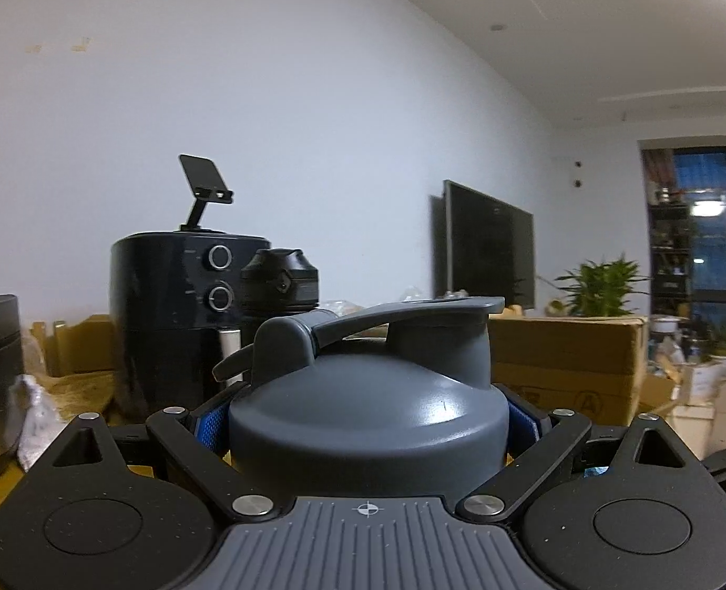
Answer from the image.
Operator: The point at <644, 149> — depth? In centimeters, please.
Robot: 265.0 cm
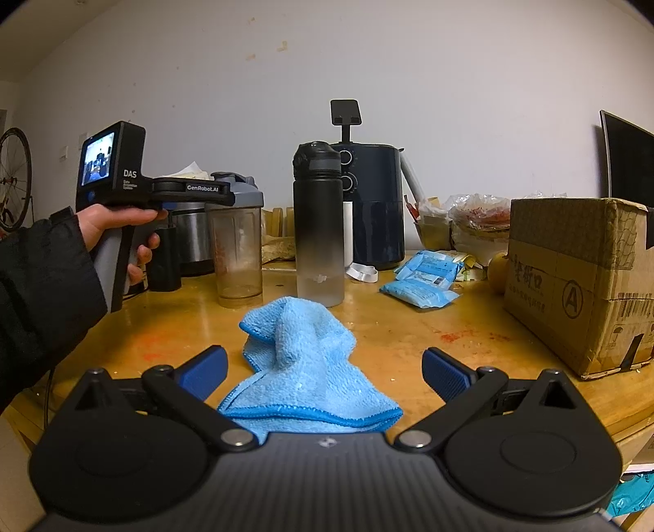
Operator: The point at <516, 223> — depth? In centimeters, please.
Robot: 38.8 cm
